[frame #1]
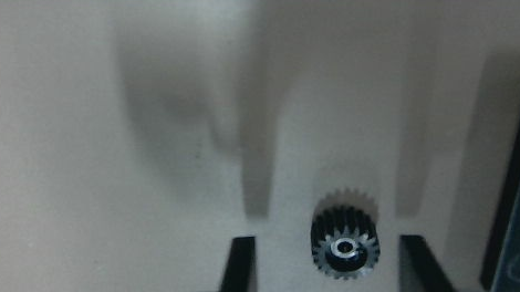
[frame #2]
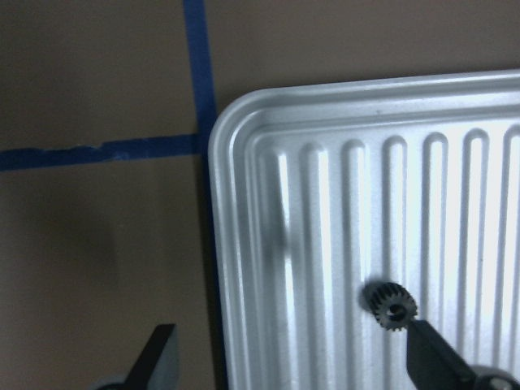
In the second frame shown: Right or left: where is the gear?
Right
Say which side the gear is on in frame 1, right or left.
Right
